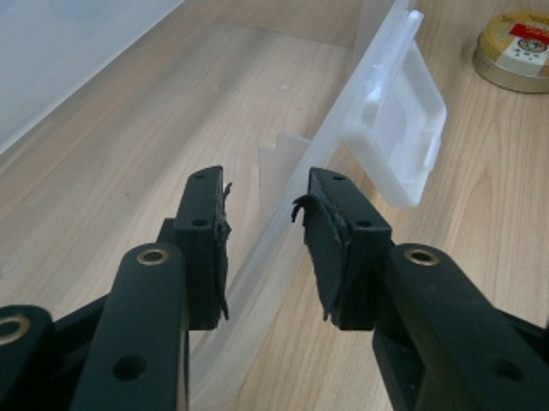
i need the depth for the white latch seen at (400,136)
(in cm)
About 17.4cm
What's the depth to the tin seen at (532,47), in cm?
About 28.2cm
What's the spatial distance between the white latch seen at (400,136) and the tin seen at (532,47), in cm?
About 18.6cm
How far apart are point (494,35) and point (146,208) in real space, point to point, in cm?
About 28.3cm
